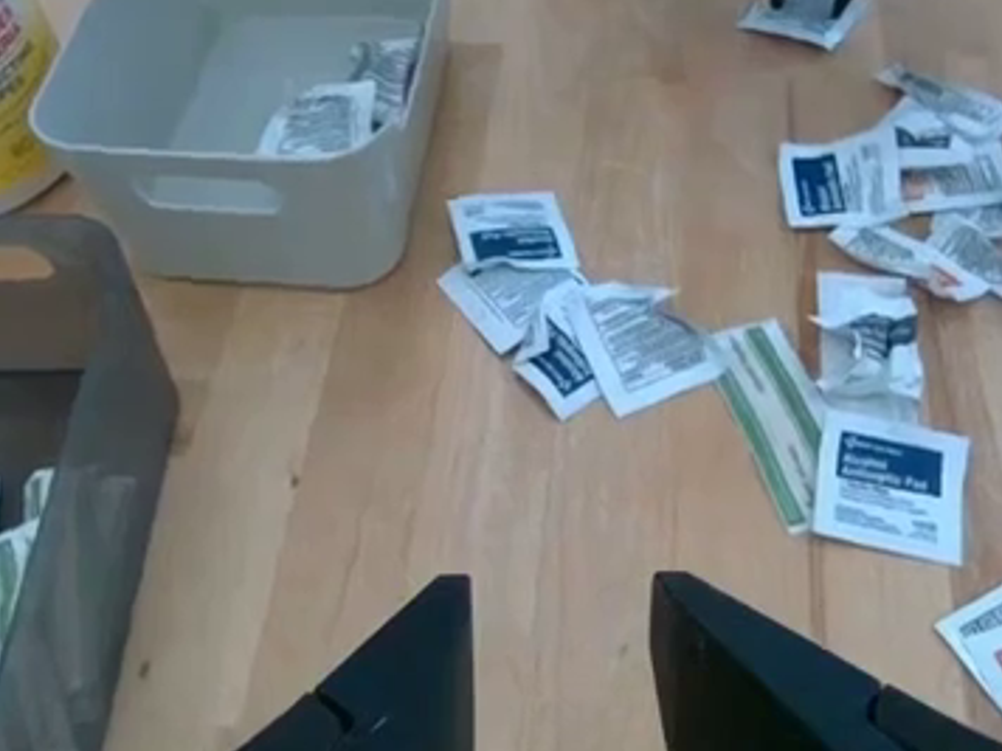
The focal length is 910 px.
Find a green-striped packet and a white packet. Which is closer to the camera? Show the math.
Green-striped packet: at (772, 395), depth ≈ 34.7 cm
White packet: at (322, 125), depth ≈ 41.4 cm
Depths: 34.7 < 41.4
Closer: green-striped packet
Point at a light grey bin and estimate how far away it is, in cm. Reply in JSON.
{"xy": [232, 12], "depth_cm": 47.5}
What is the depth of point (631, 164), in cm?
41.4
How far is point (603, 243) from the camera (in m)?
0.393
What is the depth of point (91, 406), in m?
0.282
